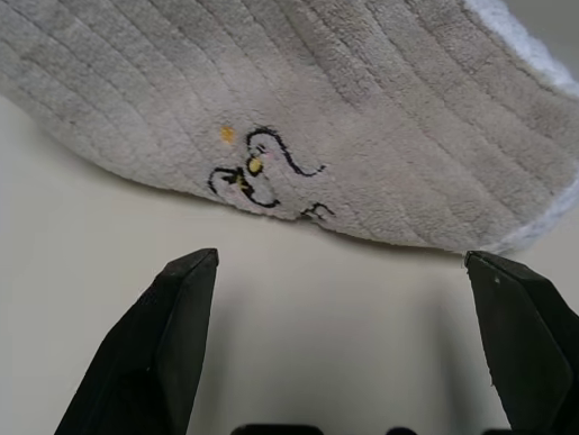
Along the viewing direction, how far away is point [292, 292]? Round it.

~17 centimeters.

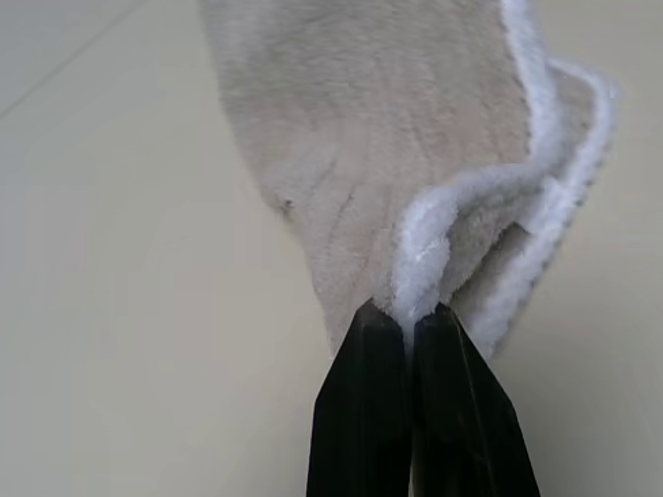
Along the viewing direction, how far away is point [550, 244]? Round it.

~18 centimeters.

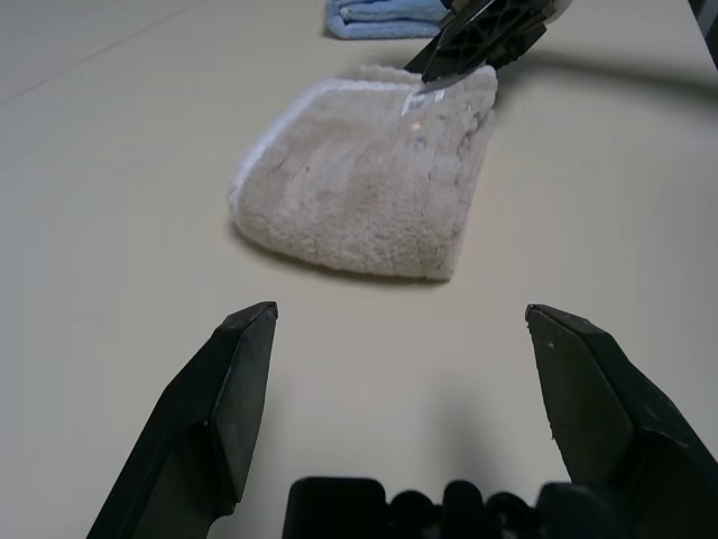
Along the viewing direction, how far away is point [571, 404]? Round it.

~10 centimeters.

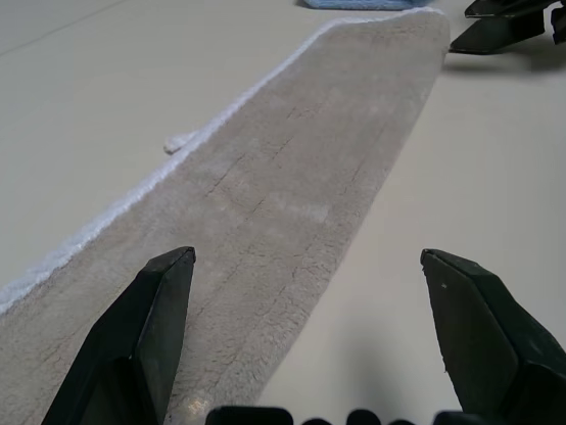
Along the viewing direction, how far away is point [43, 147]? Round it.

~28 centimeters.

